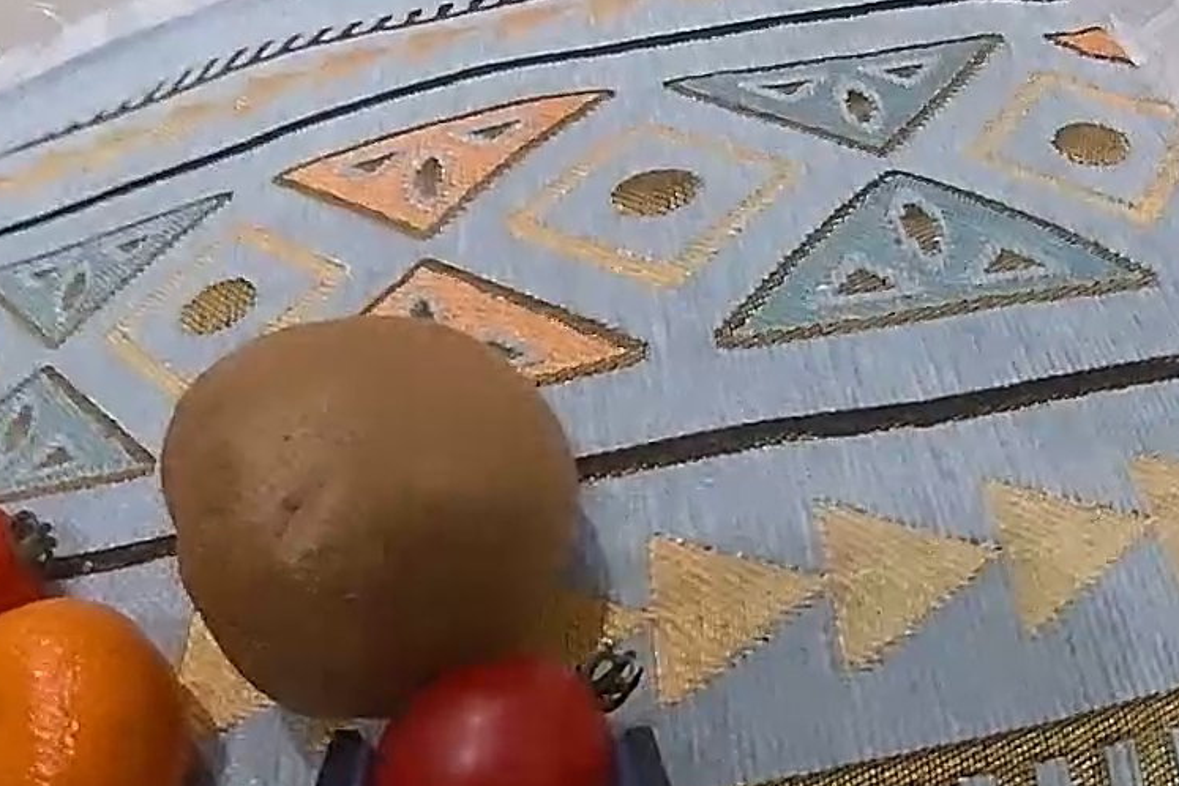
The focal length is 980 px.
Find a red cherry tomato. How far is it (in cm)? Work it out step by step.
Location: (497, 771)
Edges: (374, 777), (613, 777)
Size in pixels = 613 − 374 = 239 px
True size ≈ 2.8 cm
Depth = focal length × true size ÷ size in pixels = 980 × 2.8 ÷ 239 = 11.5 cm
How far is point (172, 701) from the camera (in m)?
0.135
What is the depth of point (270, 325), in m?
0.205
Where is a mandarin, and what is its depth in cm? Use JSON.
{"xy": [59, 728], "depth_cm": 12.2}
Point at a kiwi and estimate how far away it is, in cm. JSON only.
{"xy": [374, 493], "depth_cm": 11.3}
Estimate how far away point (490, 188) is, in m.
0.208
